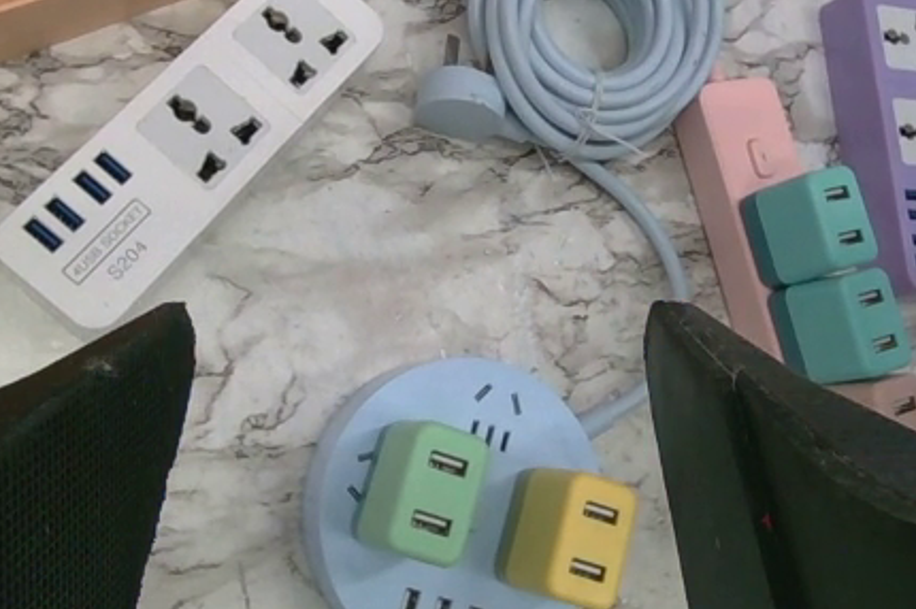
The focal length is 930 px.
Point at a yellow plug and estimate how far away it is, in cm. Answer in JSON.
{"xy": [571, 516], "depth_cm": 29.1}
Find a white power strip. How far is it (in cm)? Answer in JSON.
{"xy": [101, 228], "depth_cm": 30.3}
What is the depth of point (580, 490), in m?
0.29
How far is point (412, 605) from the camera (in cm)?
31.1
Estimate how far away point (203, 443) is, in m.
0.33
